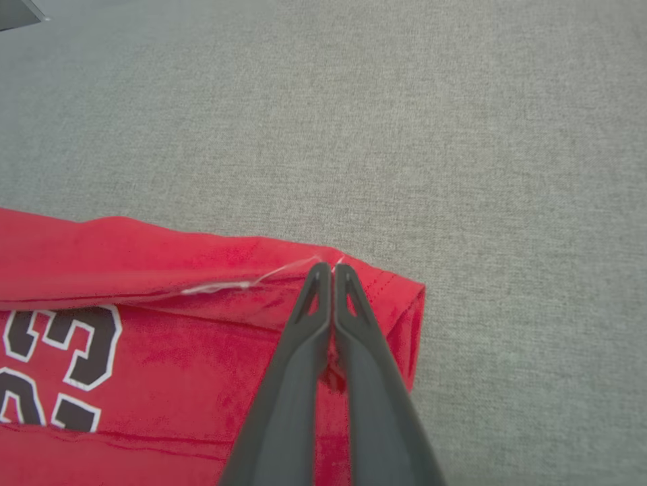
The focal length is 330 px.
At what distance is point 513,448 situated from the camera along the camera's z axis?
0.12 metres

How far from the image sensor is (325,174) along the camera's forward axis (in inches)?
7.22

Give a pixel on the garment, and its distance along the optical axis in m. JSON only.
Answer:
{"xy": [172, 384], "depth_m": 0.152}

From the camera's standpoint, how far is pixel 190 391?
14.9 cm

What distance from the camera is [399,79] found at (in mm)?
204

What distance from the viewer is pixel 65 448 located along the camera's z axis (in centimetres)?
14.8

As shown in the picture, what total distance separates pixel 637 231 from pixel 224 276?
186 mm

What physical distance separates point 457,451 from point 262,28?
298 mm

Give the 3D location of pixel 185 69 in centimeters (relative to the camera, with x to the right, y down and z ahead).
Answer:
(-10.6, -13.2, 24.8)

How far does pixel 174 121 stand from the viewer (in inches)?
8.82

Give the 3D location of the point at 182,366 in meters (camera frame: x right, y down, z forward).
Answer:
(-0.066, 0.058, 0.154)

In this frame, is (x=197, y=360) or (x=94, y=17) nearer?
(x=197, y=360)

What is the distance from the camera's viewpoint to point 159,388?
152mm

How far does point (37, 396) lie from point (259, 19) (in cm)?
29.7

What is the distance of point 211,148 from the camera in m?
0.21

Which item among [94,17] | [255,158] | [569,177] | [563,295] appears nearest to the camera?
[563,295]

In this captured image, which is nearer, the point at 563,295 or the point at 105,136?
the point at 563,295

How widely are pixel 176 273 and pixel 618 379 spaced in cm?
19.3
